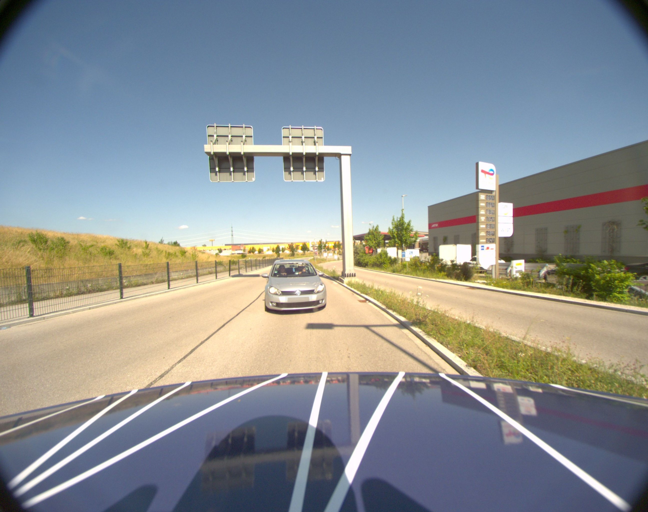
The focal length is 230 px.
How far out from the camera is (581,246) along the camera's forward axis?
19.7 metres

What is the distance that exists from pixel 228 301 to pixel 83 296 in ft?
28.4

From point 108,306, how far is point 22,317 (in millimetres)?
2026

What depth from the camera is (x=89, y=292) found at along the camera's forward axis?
11.7 m

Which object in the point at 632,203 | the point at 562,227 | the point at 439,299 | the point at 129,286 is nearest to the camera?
the point at 439,299

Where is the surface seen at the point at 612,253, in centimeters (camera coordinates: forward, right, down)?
(1778, 2246, -42)

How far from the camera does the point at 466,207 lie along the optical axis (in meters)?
32.0

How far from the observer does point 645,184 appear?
52.8 ft

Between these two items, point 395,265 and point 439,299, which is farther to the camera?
point 395,265

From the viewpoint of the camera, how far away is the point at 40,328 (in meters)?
5.68

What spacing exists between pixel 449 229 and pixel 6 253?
44362 millimetres

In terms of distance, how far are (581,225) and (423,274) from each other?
16.3 metres

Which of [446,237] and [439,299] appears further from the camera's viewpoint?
[446,237]

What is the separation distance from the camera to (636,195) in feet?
53.9

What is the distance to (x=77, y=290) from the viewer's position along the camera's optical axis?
1113 centimetres

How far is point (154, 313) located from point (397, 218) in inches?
781

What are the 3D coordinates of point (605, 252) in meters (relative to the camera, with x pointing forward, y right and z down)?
(18.20, 22.38, -0.51)

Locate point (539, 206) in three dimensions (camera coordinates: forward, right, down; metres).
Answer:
(22.79, 21.42, -5.21)

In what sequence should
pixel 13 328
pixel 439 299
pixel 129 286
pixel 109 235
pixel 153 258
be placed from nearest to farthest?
pixel 13 328 < pixel 439 299 < pixel 129 286 < pixel 153 258 < pixel 109 235

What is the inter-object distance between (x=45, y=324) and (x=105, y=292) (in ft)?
25.8

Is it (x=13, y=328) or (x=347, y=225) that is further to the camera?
(x=347, y=225)

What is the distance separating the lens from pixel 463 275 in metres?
14.1

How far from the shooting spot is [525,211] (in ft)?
78.9
